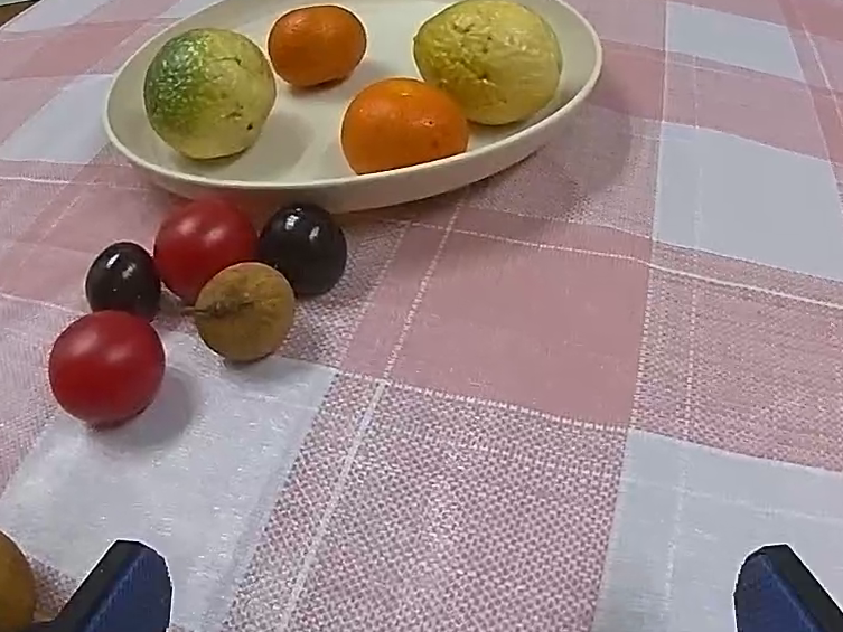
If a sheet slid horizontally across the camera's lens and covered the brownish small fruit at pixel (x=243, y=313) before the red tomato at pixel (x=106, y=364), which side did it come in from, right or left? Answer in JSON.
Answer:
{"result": "right"}
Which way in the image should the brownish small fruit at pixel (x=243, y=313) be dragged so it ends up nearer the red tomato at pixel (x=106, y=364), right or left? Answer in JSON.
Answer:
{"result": "left"}
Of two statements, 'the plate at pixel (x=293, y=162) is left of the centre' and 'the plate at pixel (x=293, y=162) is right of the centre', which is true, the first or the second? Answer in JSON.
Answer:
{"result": "the first"}
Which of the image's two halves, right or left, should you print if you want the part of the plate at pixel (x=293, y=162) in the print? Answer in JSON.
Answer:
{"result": "left"}
